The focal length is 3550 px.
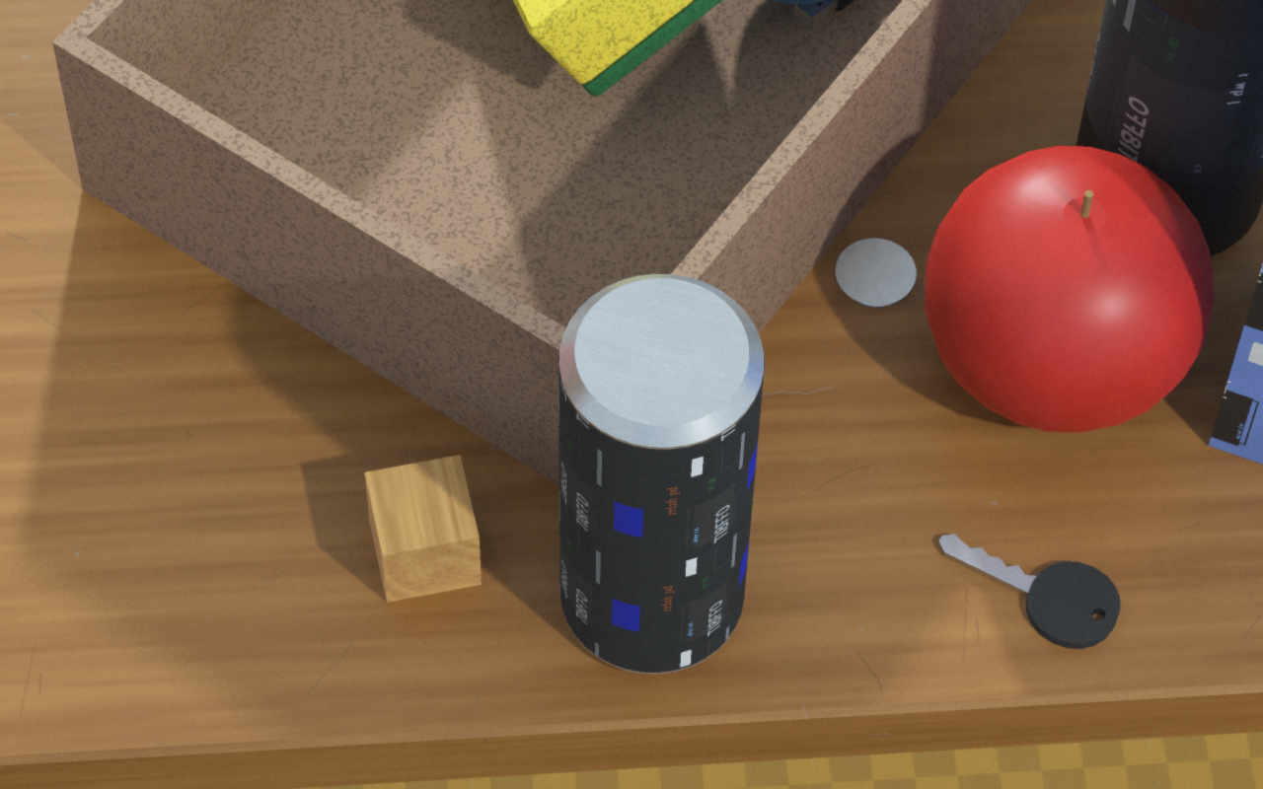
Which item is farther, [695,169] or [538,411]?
[695,169]

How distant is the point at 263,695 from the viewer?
100.8 cm

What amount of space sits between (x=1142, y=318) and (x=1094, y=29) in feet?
0.55

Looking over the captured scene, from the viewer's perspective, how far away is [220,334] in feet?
3.52

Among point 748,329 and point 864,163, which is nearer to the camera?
point 748,329

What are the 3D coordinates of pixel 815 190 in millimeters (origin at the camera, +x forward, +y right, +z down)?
(1048, 54, -60)

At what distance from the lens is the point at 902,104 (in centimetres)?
107.8

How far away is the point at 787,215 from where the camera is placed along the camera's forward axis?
1037 mm

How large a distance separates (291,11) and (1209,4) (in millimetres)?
308

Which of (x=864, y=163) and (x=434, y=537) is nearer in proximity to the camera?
(x=434, y=537)

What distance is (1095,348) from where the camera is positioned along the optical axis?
100.0 centimetres

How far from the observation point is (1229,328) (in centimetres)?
107.8

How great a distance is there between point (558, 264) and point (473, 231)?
0.096ft

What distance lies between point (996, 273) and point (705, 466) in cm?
13.4

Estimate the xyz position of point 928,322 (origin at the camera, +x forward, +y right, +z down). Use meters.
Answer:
(1.037, 0.087, -0.021)

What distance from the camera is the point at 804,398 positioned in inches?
41.84

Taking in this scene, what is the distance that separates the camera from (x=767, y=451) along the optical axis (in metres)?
1.05

